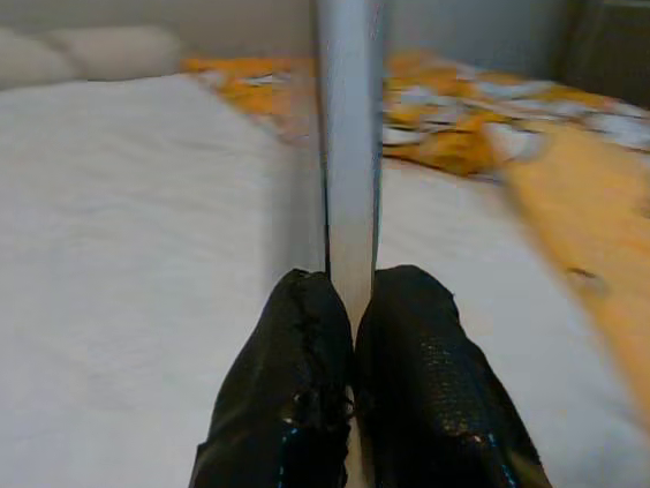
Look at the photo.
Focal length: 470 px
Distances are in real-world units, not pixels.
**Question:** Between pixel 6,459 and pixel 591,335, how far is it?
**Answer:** 19 inches

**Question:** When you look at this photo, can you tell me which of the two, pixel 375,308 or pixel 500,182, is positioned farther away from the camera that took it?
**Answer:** pixel 500,182

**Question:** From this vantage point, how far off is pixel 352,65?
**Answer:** 4 inches

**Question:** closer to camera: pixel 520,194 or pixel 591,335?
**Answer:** pixel 591,335

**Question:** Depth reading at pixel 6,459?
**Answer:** 12 inches

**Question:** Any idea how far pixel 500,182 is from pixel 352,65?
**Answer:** 25 inches

